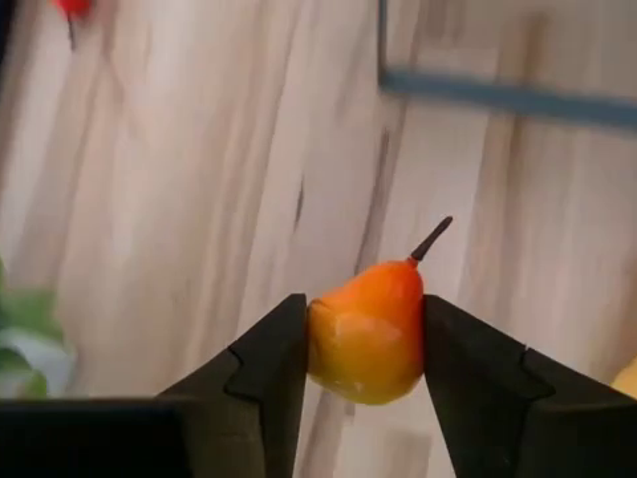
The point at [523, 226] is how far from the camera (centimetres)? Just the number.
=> 21.6
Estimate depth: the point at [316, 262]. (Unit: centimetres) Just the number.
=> 22.9
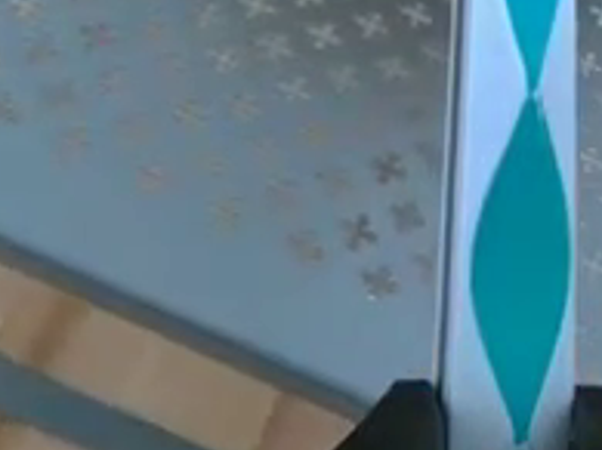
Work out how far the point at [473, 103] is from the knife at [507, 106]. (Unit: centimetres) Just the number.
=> 0.4
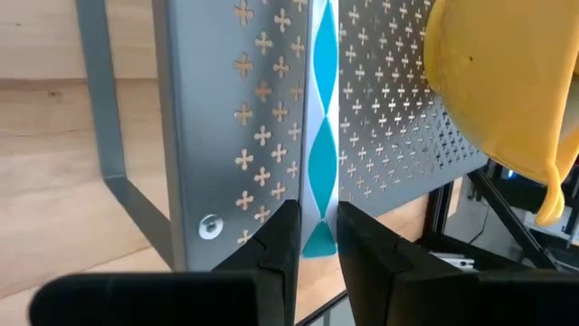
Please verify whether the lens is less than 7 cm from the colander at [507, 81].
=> no
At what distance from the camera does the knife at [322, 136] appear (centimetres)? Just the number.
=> 10.2
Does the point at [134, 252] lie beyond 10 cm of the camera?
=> yes
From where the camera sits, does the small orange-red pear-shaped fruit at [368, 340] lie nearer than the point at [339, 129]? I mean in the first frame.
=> yes
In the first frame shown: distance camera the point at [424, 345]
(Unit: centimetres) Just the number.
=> 10.0
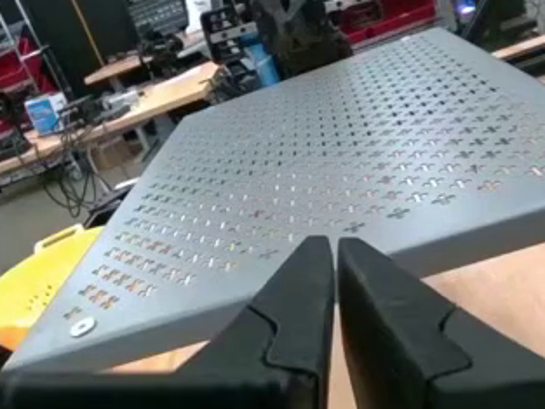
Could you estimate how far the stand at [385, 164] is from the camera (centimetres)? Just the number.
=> 22.6
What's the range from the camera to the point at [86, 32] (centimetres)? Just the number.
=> 466.9
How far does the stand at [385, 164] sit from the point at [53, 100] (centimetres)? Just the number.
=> 227.8
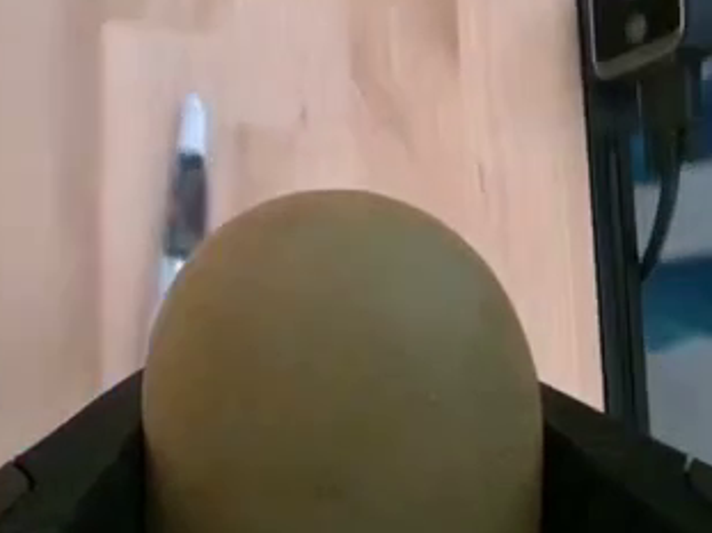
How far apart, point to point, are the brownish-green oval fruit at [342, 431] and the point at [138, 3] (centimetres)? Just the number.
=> 22.3
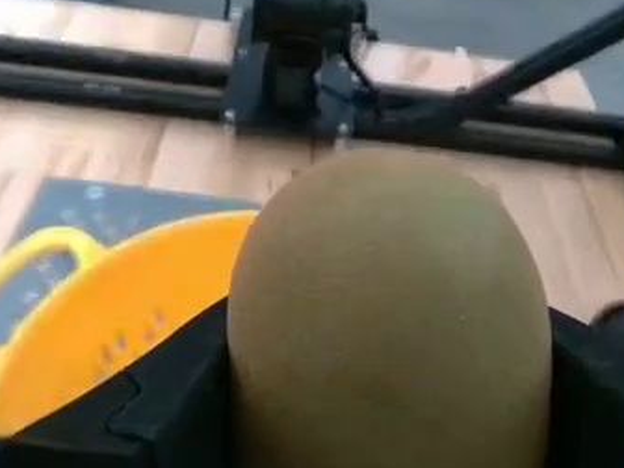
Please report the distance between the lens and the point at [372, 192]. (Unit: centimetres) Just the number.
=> 7.6
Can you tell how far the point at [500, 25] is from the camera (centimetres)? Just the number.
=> 247.7
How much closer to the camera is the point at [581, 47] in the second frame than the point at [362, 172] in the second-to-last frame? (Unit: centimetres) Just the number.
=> 5.3
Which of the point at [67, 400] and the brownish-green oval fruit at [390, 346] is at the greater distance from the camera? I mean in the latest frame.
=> point at [67, 400]
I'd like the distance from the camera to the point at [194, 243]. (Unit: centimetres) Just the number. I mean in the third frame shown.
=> 10.0
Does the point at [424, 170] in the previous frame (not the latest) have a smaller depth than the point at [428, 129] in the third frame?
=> no
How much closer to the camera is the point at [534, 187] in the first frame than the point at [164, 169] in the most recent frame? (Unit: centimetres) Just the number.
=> 31.8
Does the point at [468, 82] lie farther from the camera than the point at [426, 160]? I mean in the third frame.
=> no
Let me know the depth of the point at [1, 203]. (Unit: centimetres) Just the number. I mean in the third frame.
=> 18.0
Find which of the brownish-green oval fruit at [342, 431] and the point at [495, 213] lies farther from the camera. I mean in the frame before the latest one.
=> point at [495, 213]
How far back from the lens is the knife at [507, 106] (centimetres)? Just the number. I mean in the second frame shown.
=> 10.2
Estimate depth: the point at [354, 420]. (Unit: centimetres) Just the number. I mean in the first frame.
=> 21.9
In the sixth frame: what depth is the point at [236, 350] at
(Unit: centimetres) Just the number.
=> 8.0
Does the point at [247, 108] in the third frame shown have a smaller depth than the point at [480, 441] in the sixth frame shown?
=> no
